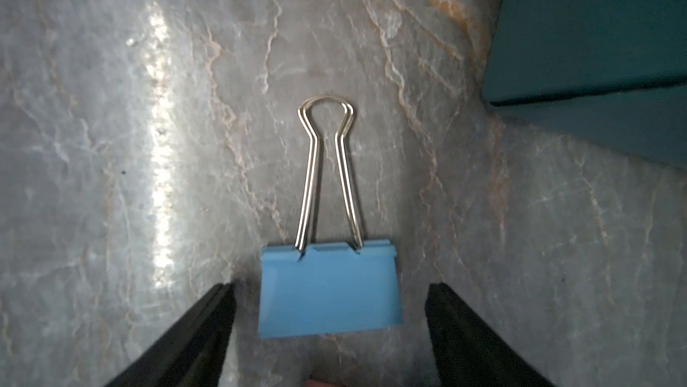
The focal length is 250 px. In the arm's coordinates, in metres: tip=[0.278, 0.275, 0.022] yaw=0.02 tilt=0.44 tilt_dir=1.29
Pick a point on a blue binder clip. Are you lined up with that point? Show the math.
Blue binder clip: pixel (329, 286)
Where the gripper would land: (329, 300)
Gap right in the picture ≈ 0.000 m
Gap up in the picture ≈ 0.005 m
Picture right, in the arm's axes = (cos(yaw), sin(yaw)) = (cos(0.02), sin(0.02)) = (1.000, 0.020)
Picture up, in the arm's axes = (-sin(yaw), cos(yaw)) = (-0.020, 1.000)
Move = gap right × picture right + gap up × picture up = 0.000 × (1.000, 0.020) + 0.005 × (-0.020, 1.000) = (0.000, 0.005) m
Target = tip + move = (0.278, 0.275) + (0.000, 0.005) = (0.278, 0.280) m
Length of the move = √(0.000² + 0.005²) = 0.005 m
Lined up (within 0.02 m)? 0.005 < 0.02, so yes
